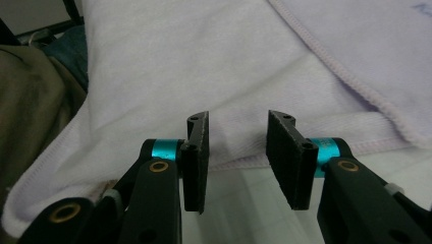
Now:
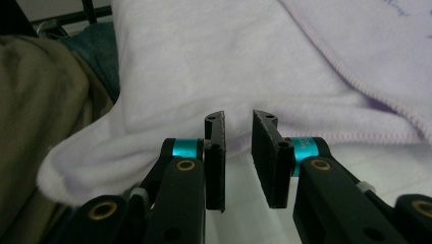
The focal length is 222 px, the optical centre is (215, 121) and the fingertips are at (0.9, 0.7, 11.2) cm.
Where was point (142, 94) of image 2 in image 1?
[106, 92]
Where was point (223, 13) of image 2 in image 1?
[193, 1]
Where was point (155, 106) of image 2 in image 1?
[119, 103]
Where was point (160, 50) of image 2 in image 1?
[126, 44]
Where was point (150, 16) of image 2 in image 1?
[117, 11]
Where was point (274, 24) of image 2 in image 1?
[247, 8]
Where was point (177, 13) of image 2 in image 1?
[145, 5]
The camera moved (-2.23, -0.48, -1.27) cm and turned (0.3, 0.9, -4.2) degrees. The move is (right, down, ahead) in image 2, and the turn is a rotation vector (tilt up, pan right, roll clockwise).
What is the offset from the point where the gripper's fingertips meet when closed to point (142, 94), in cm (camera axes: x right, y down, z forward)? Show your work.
In image 1: (106, 92)
Lens distortion: small
Corrected for the turn = (106, 92) rotated by (-0.3, -0.9, 4.2) degrees = (104, 85)
Disparity in x = 104 - 142 = -38 px
Pixels from centre = 104 - 215 = -111 px
Depth = (focal length * move right - pixels from centre * move ahead) / disparity = (222 * (-2.23) - (-111) * (-1.27)) / (-38) = (-495.06 - 140.97) / (-38) = -636.03 / (-38) = 16.7 cm
Right of the camera = (x - centre x) * depth / focal length = (142 - 215) * 16.7 / 222 = -5.5 cm
Down from the camera = (y - centre y) * depth / focal length = (94 - 121) * 16.7 / 222 = -2.0 cm
Offset = (right, down, depth) - fingertips = (-5.5, -2.0, 16.7) - (0.9, 0.7, 11.2) = (-6.4, -2.7, 5.5) cm
Between the fingers? no
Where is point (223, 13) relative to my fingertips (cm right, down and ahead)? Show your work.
In image 1: (193, 1)
Lens distortion: small
Corrected for the turn = (193, 1) rotated by (-0.3, -0.9, 4.2) degrees = (198, 1)
Disparity in x = 198 - 223 = -25 px
Pixels from centre = 198 - 215 = -17 px
Depth = (focal length * move right - pixels from centre * move ahead) / disparity = (222 * (-2.23) - (-17) * (-1.27)) / (-25) = (-495.06 - 21.59) / (-25) = -516.65 / (-25) = 20.7 cm
Right of the camera = (x - centre x) * depth / focal length = (223 - 215) * 20.7 / 222 = 0.7 cm
Down from the camera = (y - centre y) * depth / focal length = (13 - 121) * 20.7 / 222 = -10.1 cm
Offset = (right, down, depth) - fingertips = (0.7, -10.1, 20.7) - (0.9, 0.7, 11.2) = (-0.2, -10.8, 9.5) cm
Between the fingers? no
